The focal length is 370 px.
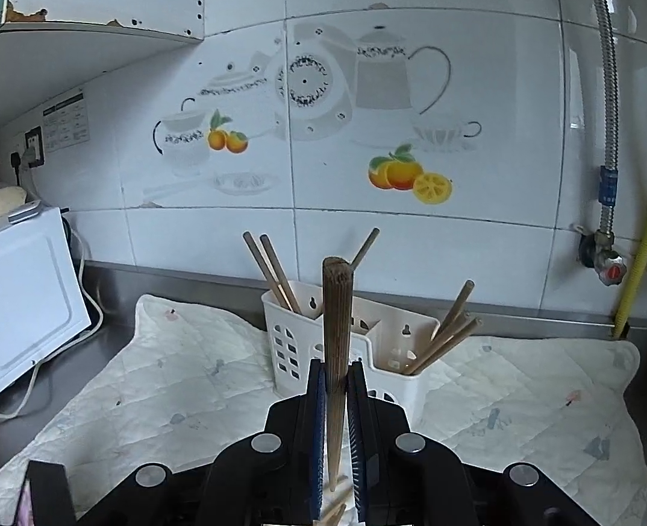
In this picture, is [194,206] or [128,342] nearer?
[194,206]

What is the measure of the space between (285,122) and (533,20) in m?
0.33

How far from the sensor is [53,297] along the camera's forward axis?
1.760 ft

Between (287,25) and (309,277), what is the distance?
0.34 metres

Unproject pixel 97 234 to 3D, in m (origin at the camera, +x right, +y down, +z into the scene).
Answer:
(-0.445, -0.061, 0.636)

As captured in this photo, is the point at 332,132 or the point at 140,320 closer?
the point at 332,132

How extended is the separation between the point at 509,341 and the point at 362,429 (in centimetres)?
39.7

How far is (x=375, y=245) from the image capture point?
1.531 ft

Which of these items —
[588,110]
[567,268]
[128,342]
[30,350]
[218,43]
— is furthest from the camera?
[128,342]

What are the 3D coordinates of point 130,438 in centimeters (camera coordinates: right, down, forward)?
(-24.3, 21.6, 38.1)

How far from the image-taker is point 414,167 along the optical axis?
0.41 m

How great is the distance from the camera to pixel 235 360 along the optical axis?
53.7cm

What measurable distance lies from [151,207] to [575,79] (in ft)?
2.07

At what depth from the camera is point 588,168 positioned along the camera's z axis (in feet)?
1.12

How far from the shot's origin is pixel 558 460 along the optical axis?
0.31 metres

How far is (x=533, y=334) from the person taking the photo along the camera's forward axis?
0.41 metres

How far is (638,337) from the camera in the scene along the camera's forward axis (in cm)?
35.3

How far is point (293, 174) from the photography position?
0.47 metres

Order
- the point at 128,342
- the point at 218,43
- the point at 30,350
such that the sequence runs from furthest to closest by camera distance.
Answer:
the point at 128,342, the point at 30,350, the point at 218,43

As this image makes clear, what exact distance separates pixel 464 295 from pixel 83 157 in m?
0.68

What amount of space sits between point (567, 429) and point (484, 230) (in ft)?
0.90

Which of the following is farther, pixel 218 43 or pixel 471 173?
pixel 218 43

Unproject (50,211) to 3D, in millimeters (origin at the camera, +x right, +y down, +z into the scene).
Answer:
(-476, -95, 518)
